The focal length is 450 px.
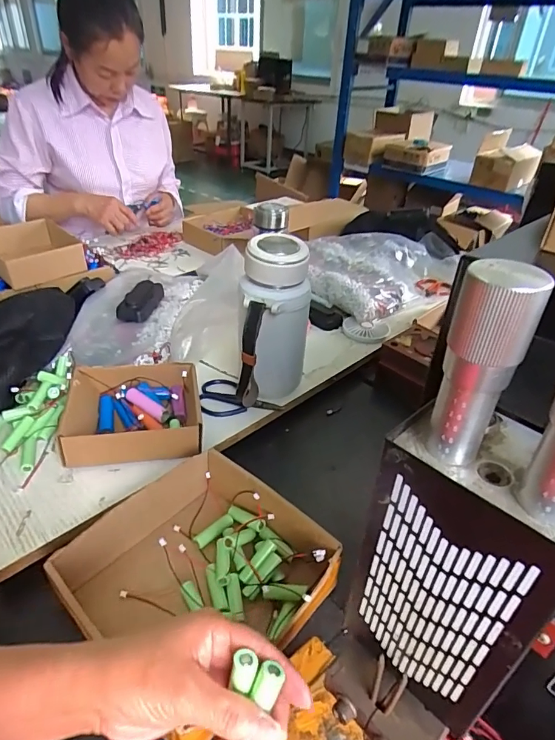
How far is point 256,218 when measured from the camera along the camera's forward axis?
78.7cm

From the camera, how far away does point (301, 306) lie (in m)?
0.587

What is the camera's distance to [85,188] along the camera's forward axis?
1.190m

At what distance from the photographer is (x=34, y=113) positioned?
111.3 centimetres

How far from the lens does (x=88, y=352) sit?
26.33 inches

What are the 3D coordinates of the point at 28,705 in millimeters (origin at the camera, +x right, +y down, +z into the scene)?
(-145, 195, 260)

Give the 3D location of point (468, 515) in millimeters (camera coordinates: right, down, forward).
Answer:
(60, 46, 142)

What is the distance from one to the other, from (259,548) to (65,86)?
49.44 inches

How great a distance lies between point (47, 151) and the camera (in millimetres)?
1125

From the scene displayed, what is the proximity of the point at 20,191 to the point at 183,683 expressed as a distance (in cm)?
126.4

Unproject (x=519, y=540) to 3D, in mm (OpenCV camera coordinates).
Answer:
(71, 50, 132)

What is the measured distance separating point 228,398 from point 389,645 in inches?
18.58

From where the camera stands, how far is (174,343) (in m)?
0.655

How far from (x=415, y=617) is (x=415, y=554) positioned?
0.036 metres

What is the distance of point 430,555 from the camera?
16.2 cm

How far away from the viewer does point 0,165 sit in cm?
112.8

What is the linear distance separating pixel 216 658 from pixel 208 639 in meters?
0.012

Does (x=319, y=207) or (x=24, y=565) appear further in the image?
(x=319, y=207)

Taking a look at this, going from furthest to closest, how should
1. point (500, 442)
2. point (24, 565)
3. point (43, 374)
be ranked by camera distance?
point (43, 374)
point (24, 565)
point (500, 442)

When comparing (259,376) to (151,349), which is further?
(151,349)

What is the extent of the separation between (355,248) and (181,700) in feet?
3.199

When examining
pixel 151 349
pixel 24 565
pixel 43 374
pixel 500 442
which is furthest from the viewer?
pixel 151 349

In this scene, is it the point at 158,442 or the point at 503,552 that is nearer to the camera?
the point at 503,552
